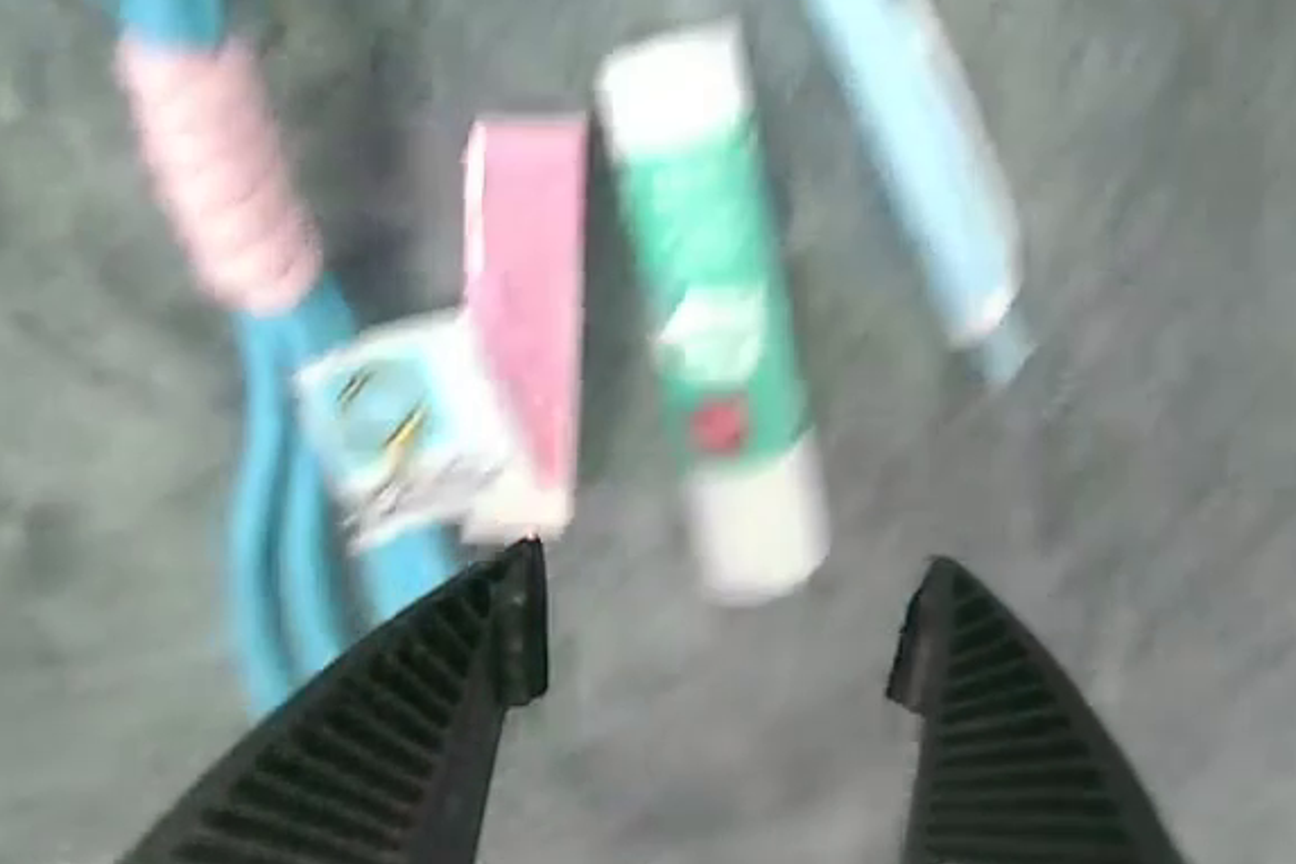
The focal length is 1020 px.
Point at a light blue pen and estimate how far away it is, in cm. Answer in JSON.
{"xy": [871, 14], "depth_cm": 14.5}
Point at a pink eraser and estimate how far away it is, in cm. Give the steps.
Location: (525, 188)
Opposite edges: (474, 326), (583, 329)
Size in the image = √((583 − 474)² + (329 − 326)²) = 109 px
Actual size ≈ 1.5 cm
Depth = focal length × actual size / size in the image = 1020 × 1.5 / 109 = 14.0 cm
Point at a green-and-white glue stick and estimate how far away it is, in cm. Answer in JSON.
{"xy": [675, 98], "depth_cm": 13.9}
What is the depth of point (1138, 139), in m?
0.164
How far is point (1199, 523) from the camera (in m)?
0.185
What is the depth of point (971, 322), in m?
0.166
